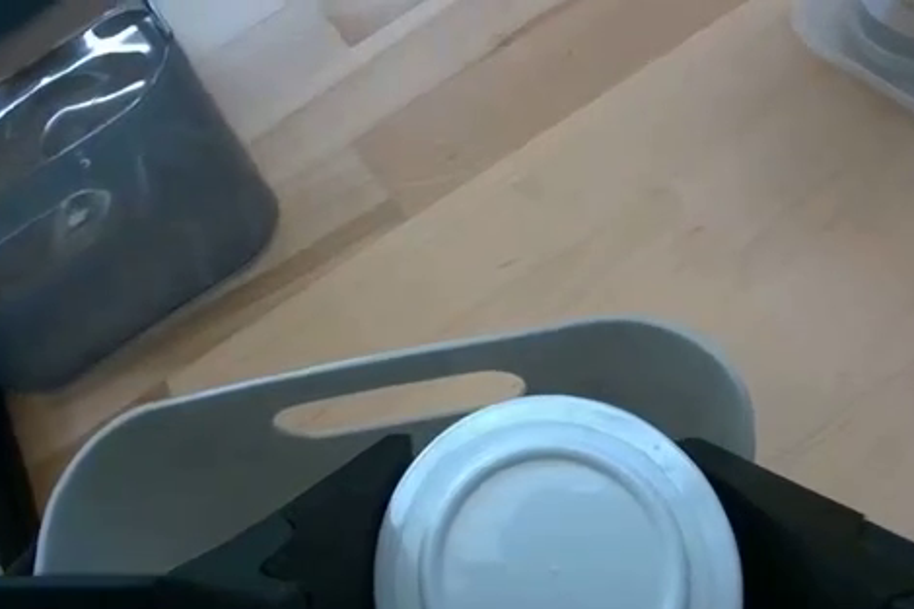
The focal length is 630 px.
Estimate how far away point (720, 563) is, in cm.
7.3
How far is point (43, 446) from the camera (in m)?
0.23
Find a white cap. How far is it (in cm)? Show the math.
Position in the image: (557, 571)
Edges: (377, 549), (735, 546)
Size in the image = √((735 - 377)² + (549 - 546)²) = 358 px
Real size ≈ 4.3 cm
Distance from the camera = focal length × real size / size in the image = 630 × 4.3 / 358 = 7.6 cm
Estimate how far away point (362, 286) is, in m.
0.23
